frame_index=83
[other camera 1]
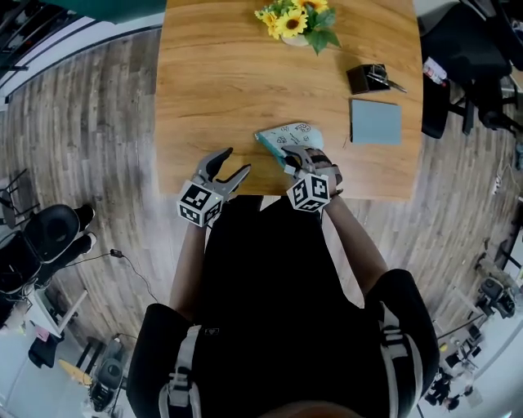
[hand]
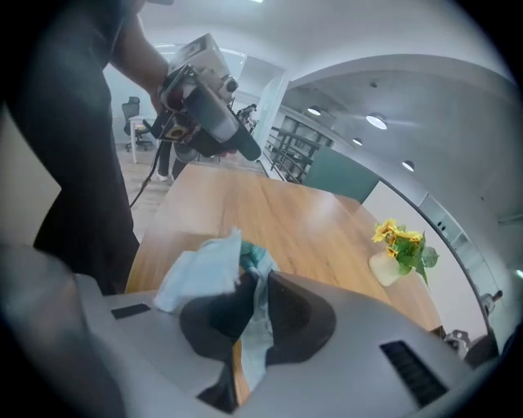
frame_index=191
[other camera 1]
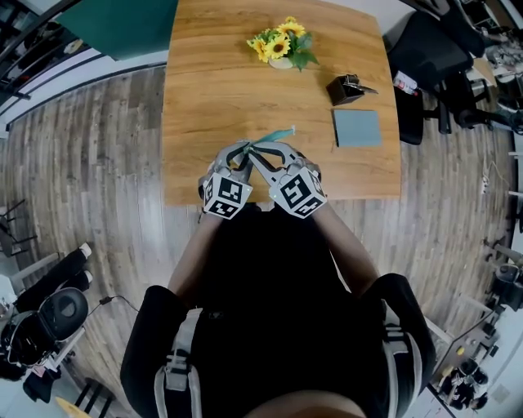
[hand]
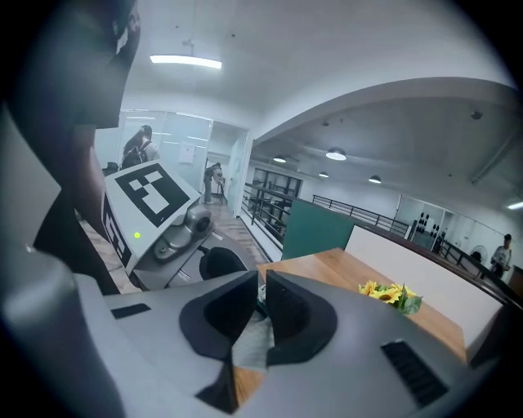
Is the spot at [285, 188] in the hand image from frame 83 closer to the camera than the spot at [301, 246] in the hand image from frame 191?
yes
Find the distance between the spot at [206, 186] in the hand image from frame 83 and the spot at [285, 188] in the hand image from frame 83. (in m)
0.294 m
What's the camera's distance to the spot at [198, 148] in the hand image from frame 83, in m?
0.167 m
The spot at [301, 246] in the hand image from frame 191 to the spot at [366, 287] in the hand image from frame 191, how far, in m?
0.879 m
